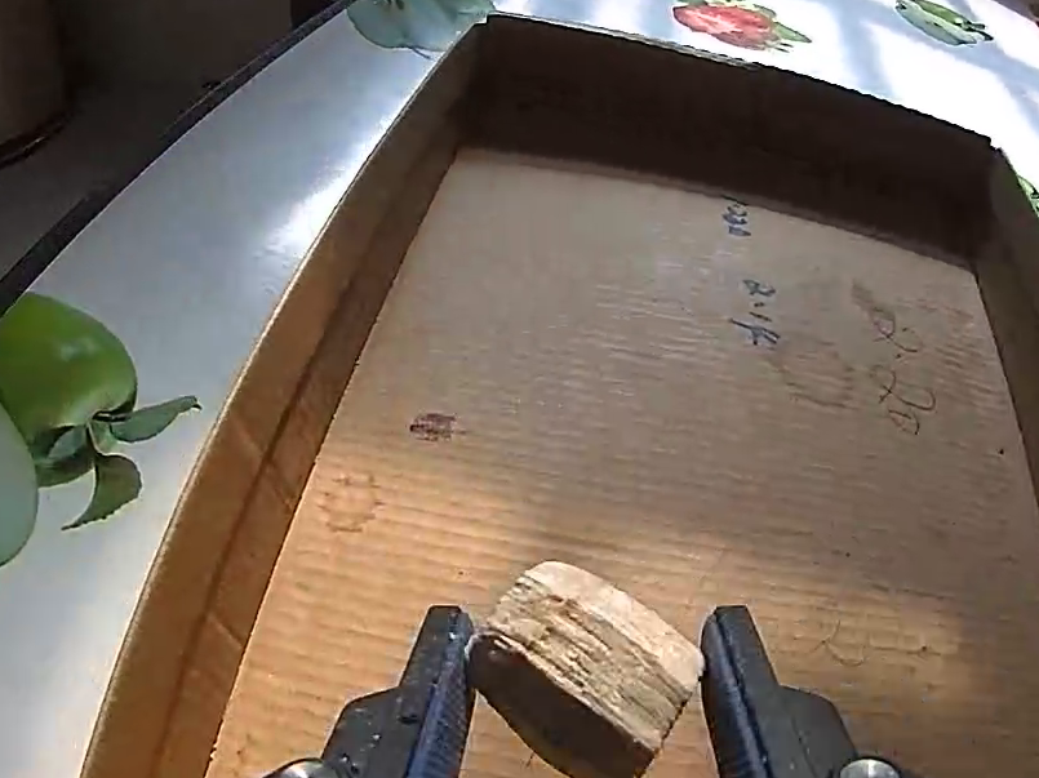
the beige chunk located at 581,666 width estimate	3 centimetres.
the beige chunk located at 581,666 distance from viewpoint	11 centimetres.
